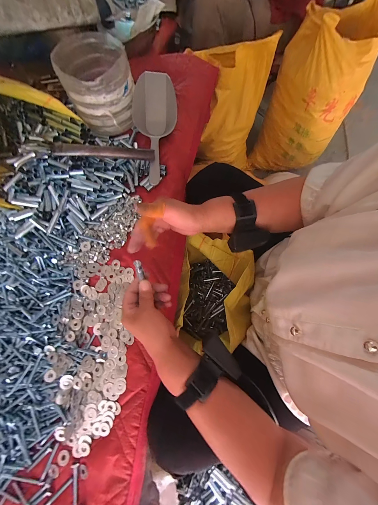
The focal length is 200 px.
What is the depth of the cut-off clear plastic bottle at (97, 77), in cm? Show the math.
Edge pixels: (98, 31), (98, 135)
Actual span ≈ 25.5 cm
Span in pixels = 135 - 31 = 104 px
Distance = focal length * actual span / span in pixels = 200 * 25.5 / 104 = 49.0 cm
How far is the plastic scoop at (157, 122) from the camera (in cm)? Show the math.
Edge pixels: (154, 72), (154, 186)
Actual span ≈ 28.4 cm
Span in pixels = 186 - 72 = 114 px
Distance = focal length * actual span / span in pixels = 200 * 28.4 / 114 = 49.8 cm
